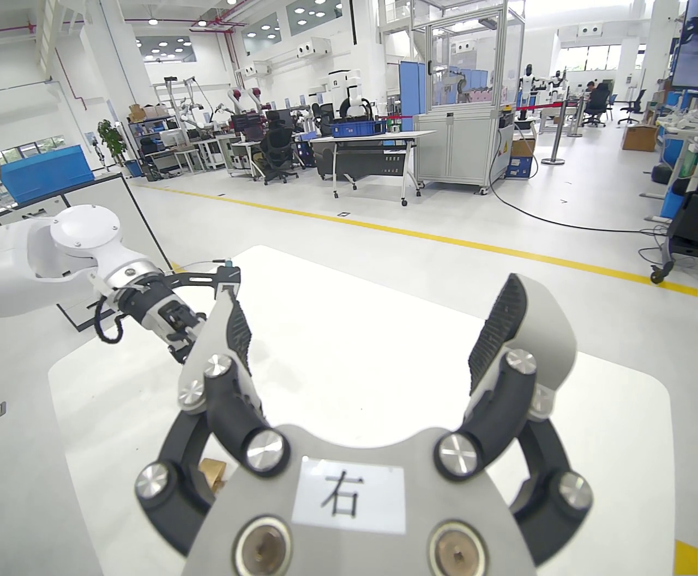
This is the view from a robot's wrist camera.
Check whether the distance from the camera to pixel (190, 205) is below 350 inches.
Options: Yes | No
Yes
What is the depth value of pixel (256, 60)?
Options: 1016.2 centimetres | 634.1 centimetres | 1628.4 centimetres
634.1 centimetres
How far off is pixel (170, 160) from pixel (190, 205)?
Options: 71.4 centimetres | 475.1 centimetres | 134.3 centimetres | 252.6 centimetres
252.6 centimetres
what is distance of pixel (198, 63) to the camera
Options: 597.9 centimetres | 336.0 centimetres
597.9 centimetres
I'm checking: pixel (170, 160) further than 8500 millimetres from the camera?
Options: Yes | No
No
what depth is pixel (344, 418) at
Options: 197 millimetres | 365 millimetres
365 millimetres
